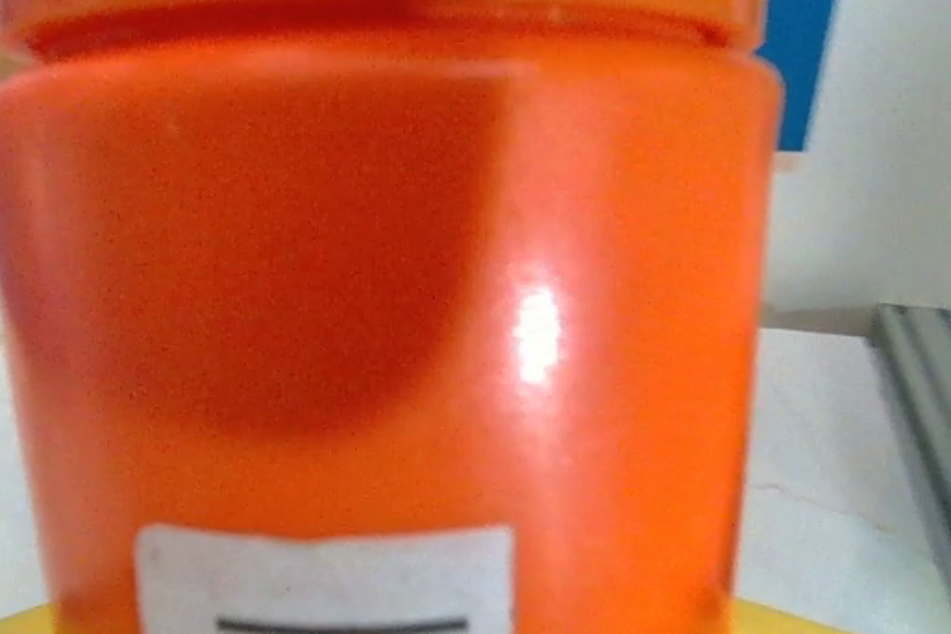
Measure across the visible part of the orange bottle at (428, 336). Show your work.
True size ≈ 5.5 cm
Edges: (8, 336), (753, 336)
Size in the image = 753 - 8 = 745 px
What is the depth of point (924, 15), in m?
0.491
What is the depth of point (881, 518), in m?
0.399
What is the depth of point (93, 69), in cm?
4.4
